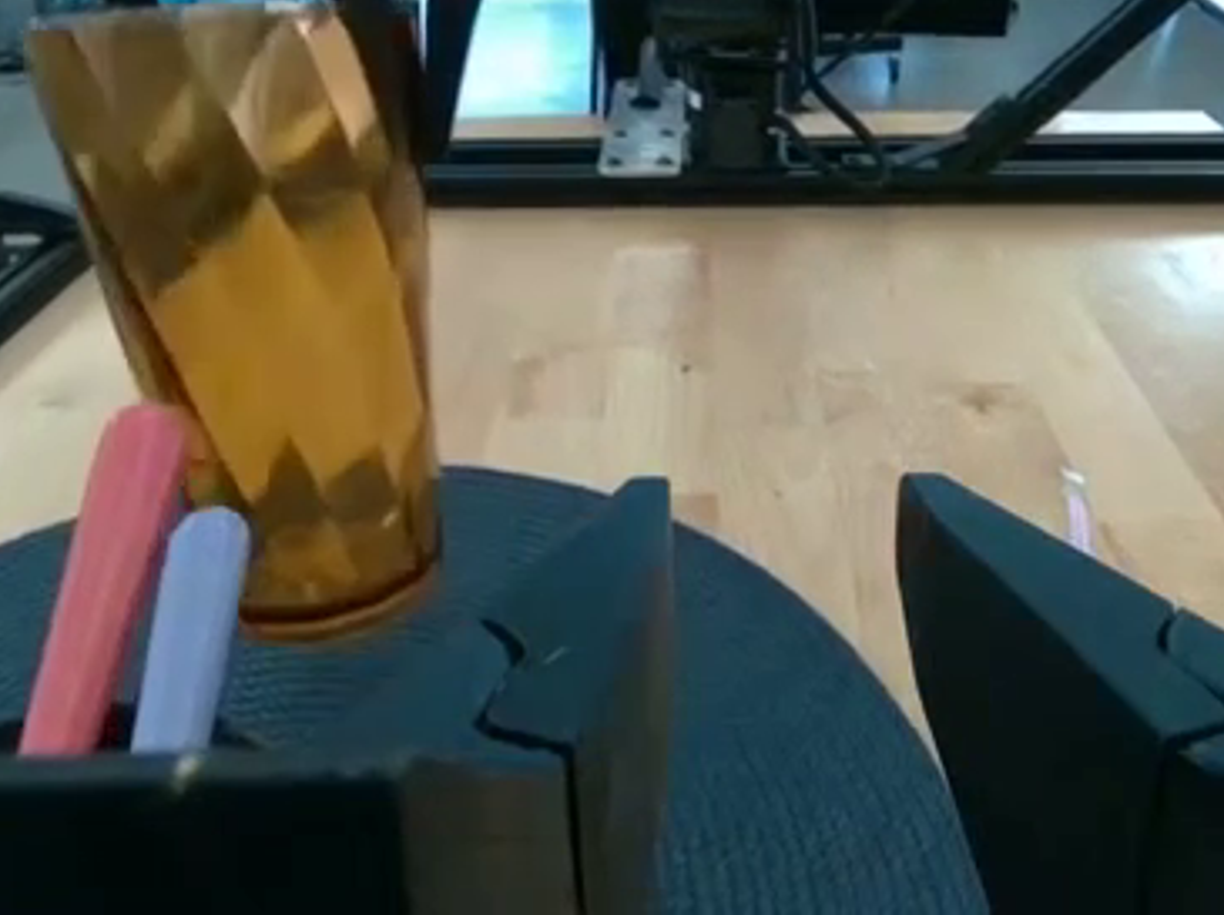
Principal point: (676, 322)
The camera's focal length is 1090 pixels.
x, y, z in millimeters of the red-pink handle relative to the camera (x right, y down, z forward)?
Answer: (-120, 35, 241)
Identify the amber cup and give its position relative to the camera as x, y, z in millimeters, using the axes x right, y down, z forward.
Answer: (-91, -30, 230)
